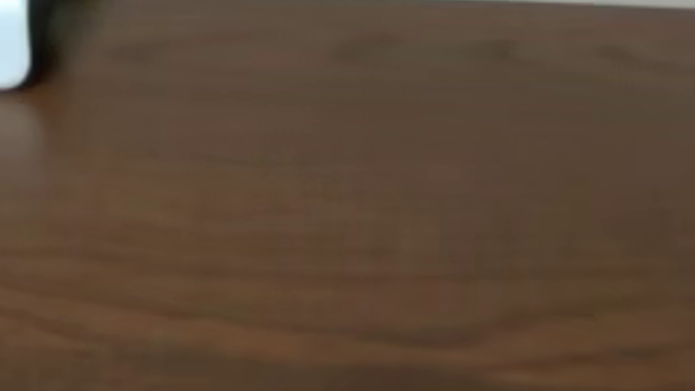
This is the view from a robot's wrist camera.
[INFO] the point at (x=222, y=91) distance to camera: 19.1 in
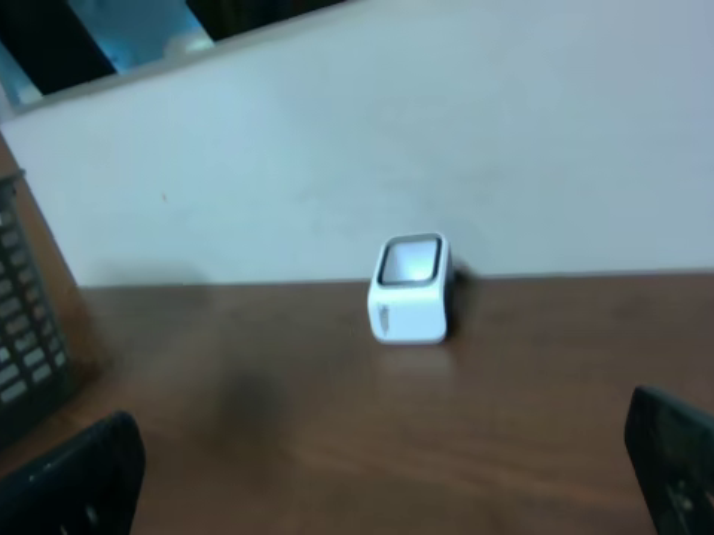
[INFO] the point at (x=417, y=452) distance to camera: 15.6 in
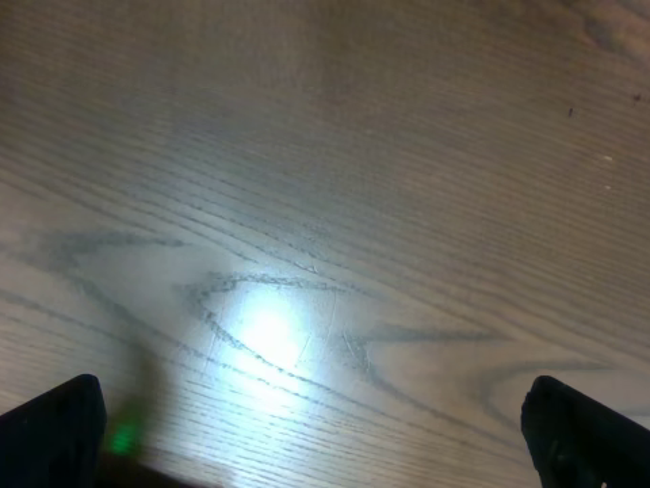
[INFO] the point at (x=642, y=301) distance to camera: 11.7 in
